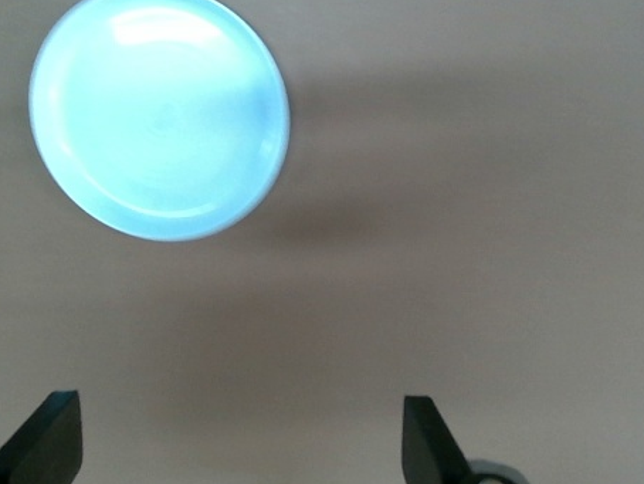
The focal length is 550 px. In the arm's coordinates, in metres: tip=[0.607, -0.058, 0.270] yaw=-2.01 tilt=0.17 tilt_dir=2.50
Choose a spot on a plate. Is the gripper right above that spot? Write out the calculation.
Plate: pixel (161, 104)
Going straight down, the gripper lands at: (277, 187)
Offset right in the image ≈ -0.087 m
Offset up in the image ≈ 0.064 m
Image right, in the arm's axes = (cos(yaw), sin(yaw)) = (cos(-2.01), sin(-2.01)) = (-0.425, -0.905)
Image up, in the arm's axes = (-sin(yaw), cos(yaw)) = (0.905, -0.425)
Move = offset right * image right + offset up * image up = -0.087 * (-0.425, -0.905) + 0.064 * (0.905, -0.425) = (0.095, 0.052) m
Target = tip + move = (0.607, -0.058) + (0.095, 0.052) = (0.702, -0.006) m
Distance to move = sqrt(0.095^2 + 0.052^2) = 0.108 m
Lined up (within 0.02 m)? 0.108 >= 0.02, so no
